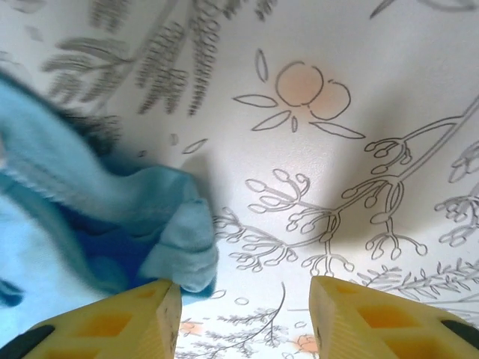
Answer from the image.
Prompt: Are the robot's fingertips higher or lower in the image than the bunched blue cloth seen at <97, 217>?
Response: In the image, the robot's fingertips appear lower than the bunched blue cloth seen at <97, 217>.

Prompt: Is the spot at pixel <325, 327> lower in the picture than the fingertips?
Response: Yes.

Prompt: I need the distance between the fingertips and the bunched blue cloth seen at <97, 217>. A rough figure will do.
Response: Estimated at 52 mm.

